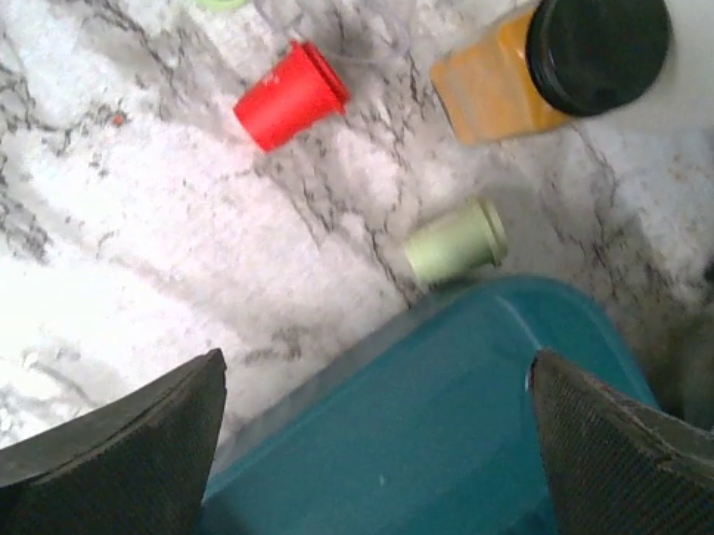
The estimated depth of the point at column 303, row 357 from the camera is 0.285 metres.
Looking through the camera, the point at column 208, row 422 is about 0.134 metres away.
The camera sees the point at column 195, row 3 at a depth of 0.254 metres.
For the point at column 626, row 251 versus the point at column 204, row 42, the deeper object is the point at column 626, row 251.
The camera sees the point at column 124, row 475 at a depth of 0.091 metres.
